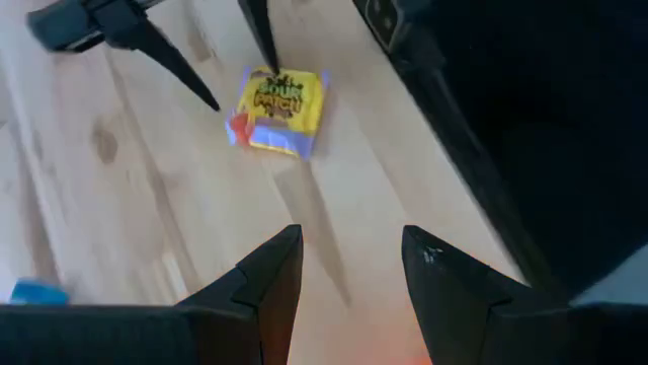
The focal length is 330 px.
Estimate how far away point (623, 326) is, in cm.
3.6
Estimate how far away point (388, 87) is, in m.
0.28
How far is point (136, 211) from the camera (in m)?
0.26
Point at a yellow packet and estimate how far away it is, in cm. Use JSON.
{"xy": [273, 122], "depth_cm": 25.9}
